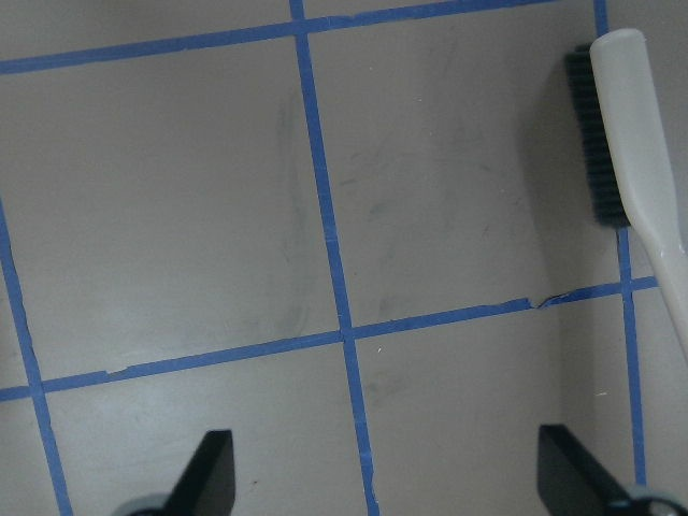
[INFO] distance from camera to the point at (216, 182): 37.7 centimetres
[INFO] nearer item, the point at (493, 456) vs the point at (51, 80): the point at (51, 80)
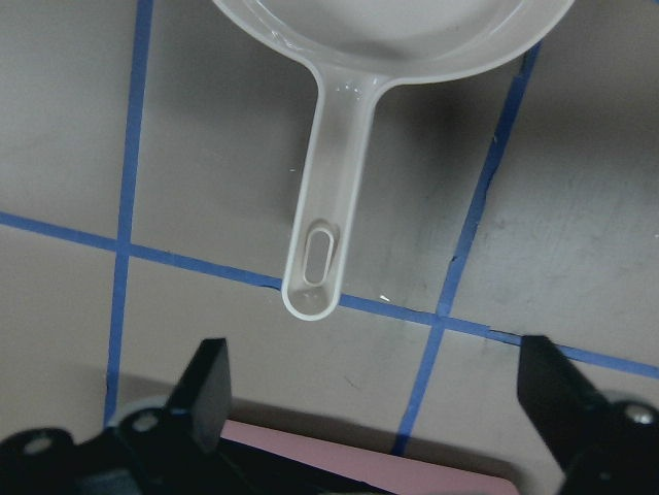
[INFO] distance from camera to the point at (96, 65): 31.6 centimetres
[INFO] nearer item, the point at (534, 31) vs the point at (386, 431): the point at (534, 31)
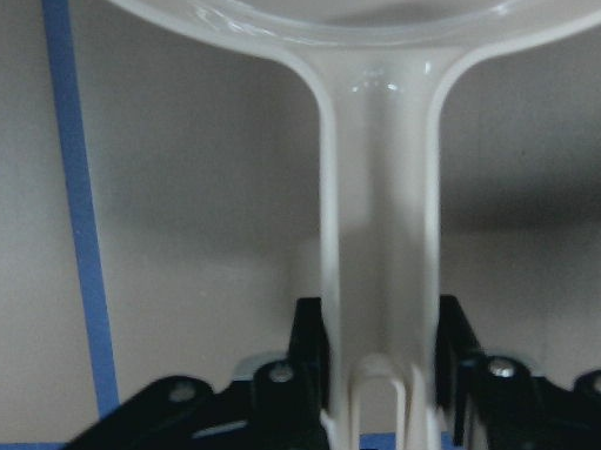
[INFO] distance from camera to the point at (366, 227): 15.0 centimetres
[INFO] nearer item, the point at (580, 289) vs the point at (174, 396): the point at (174, 396)
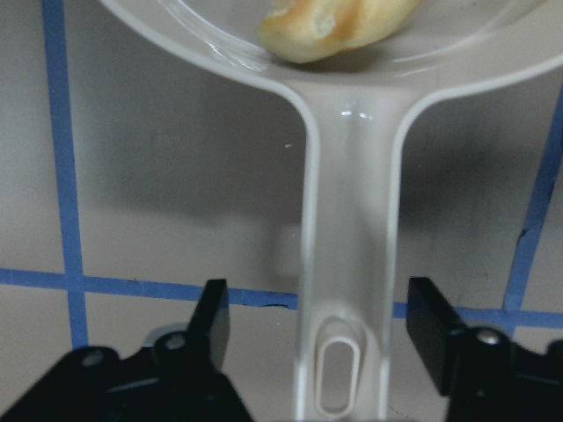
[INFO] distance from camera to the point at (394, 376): 23.8 centimetres
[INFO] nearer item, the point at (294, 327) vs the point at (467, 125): the point at (467, 125)
